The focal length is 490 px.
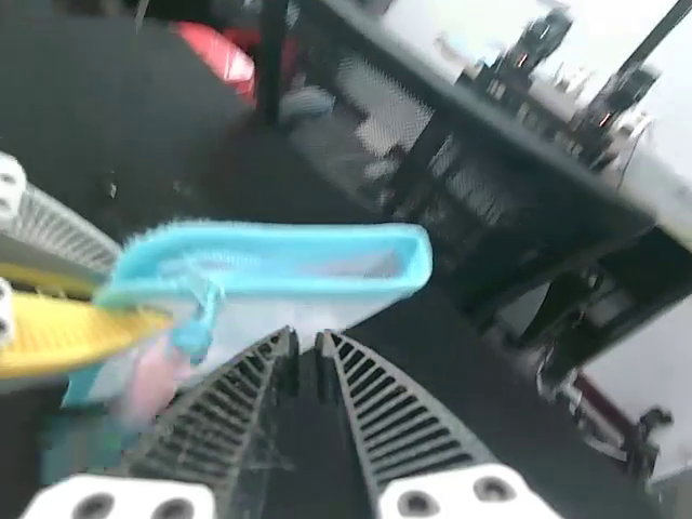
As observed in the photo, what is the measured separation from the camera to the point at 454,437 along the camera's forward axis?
0.299 feet

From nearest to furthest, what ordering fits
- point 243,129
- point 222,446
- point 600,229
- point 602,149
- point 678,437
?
point 222,446, point 600,229, point 243,129, point 602,149, point 678,437

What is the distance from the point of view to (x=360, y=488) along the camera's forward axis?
9.0 cm

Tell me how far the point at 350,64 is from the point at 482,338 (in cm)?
31.8

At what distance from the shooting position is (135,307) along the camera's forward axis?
17.5cm

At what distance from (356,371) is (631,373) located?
168.4cm

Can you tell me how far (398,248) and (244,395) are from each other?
12.9 centimetres

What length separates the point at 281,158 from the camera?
587mm

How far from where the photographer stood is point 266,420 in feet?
0.338

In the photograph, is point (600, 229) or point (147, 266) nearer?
point (147, 266)

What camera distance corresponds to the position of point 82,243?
17.9 cm

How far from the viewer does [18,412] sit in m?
0.281

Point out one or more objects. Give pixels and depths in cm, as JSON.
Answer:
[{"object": "pouch", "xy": [293, 265], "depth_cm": 19.4}]

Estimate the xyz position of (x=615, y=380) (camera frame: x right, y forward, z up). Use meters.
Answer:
(0.865, 1.544, -0.396)

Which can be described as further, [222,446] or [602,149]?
[602,149]

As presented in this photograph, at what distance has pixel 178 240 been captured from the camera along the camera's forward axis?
165 millimetres

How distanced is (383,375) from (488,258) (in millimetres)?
459

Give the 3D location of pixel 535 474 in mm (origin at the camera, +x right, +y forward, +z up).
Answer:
(170, 427, -191)
